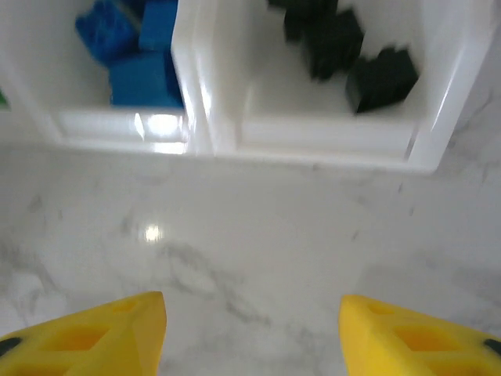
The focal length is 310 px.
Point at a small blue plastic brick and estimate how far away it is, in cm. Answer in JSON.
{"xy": [110, 37], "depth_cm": 19.7}
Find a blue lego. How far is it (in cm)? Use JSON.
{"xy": [143, 80], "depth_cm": 19.5}
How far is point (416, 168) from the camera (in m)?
0.157
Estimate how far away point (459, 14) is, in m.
0.122
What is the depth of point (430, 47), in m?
0.150
